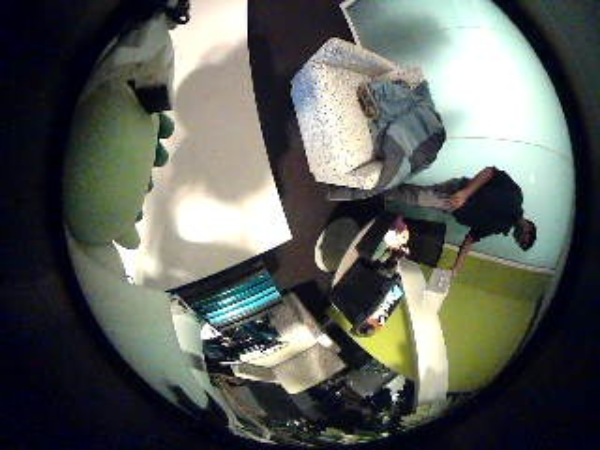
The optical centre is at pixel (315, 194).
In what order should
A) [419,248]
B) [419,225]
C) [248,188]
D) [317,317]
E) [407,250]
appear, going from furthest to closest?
1. [317,317]
2. [419,225]
3. [419,248]
4. [407,250]
5. [248,188]

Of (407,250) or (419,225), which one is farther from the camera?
(419,225)

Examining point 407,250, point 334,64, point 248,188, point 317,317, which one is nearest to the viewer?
point 248,188

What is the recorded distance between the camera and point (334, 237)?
1.385 meters

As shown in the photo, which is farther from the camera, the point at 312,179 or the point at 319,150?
the point at 312,179

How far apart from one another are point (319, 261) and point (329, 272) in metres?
0.278

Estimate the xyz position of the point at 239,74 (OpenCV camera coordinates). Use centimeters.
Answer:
(-14.4, -21.4, 18.6)

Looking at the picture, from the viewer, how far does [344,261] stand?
2.703ft

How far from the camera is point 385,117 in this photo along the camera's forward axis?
77.7 centimetres

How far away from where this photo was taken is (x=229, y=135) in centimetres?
20.2

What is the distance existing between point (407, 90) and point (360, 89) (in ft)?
1.030

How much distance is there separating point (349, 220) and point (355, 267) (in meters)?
0.678

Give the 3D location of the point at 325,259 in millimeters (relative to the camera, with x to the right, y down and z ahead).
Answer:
(84, 712, 1360)

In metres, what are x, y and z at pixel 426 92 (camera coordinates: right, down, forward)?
(0.723, -0.647, 0.642)

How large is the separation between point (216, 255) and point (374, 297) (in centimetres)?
73.3

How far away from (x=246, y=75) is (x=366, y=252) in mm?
935

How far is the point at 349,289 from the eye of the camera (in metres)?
0.713

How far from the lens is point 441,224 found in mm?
1004

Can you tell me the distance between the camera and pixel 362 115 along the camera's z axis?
0.808m

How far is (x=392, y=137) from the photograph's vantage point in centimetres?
76.3

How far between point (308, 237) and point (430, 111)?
1365 mm

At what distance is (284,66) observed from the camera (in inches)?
35.56

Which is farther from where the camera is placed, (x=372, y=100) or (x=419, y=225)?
(x=419, y=225)
